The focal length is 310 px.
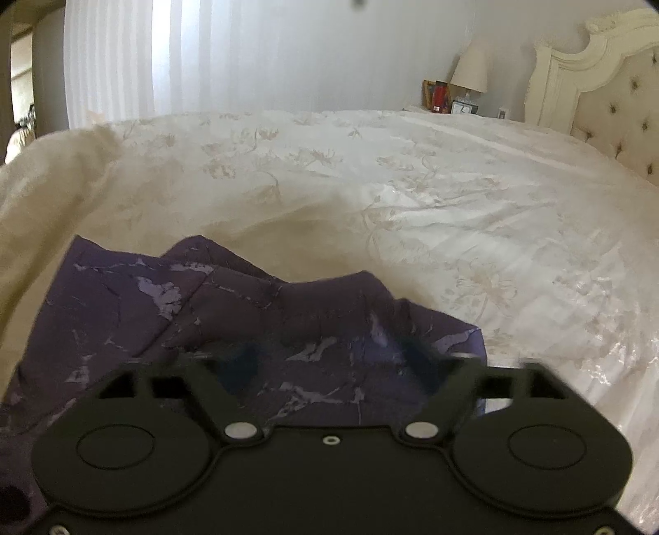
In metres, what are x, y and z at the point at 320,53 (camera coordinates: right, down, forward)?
(-0.071, -0.966, 1.075)

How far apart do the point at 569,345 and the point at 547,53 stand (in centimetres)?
151.6

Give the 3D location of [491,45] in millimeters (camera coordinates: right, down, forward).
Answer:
(790, -1182, 1086)

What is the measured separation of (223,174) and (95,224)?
0.157 meters

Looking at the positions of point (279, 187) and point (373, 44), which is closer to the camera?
point (279, 187)

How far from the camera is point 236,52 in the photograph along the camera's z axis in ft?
3.122

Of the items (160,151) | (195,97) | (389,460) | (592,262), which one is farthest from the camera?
(195,97)

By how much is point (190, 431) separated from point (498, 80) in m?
1.780

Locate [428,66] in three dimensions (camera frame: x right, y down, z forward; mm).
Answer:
(458, -1054, 1228)

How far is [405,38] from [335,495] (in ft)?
5.336

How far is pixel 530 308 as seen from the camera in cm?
20.9

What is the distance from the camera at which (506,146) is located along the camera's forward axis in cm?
57.8

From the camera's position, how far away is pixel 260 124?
0.484 metres

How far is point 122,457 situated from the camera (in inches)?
1.62

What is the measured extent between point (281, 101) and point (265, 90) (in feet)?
0.303

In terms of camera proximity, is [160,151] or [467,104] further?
[467,104]

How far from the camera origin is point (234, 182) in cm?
31.1

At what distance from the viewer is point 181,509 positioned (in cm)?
3.6

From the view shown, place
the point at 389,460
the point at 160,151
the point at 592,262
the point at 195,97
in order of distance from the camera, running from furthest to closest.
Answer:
the point at 195,97 > the point at 160,151 > the point at 592,262 > the point at 389,460

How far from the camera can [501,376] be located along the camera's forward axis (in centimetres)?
7.6

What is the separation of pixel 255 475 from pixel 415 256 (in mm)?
220

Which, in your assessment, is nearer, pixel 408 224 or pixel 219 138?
pixel 408 224

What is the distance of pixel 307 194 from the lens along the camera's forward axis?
11.96 inches
